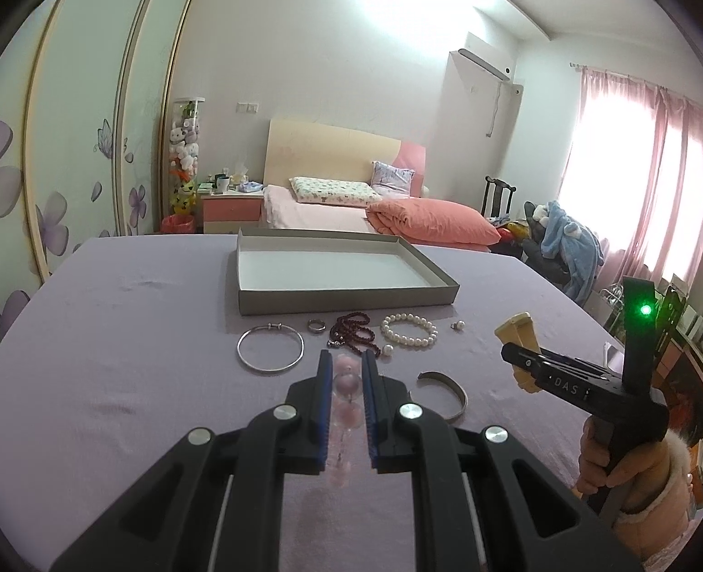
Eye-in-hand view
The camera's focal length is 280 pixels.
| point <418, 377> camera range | 280 mm |
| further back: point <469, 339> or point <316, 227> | Point <316, 227> |
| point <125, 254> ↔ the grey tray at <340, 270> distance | 391 mm |
